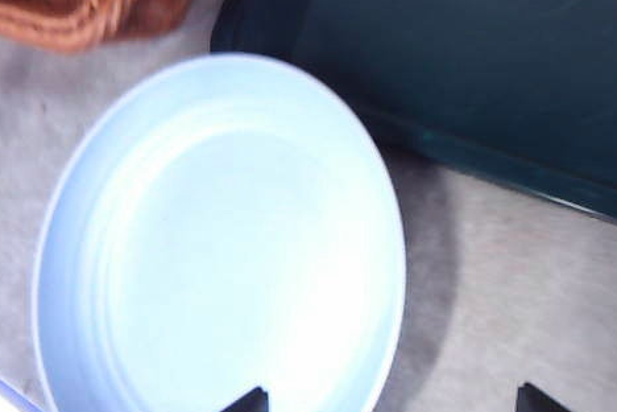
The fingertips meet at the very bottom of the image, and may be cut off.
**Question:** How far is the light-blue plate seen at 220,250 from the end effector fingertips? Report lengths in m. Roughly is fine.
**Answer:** 0.18 m from the fingertips.

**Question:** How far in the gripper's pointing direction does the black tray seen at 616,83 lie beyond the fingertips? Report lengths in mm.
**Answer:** Something like 120 mm.

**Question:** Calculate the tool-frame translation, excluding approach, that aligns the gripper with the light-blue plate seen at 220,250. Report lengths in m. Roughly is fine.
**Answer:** It's 0.08 m left and 0.02 m down in the gripper's frame.

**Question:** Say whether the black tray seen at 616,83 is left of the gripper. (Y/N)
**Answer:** N

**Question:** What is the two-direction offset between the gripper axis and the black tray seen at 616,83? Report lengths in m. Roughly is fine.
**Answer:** The alignment correction needed for the black tray seen at 616,83 in the gripper frame is 0.08 m right and 0.05 m up.

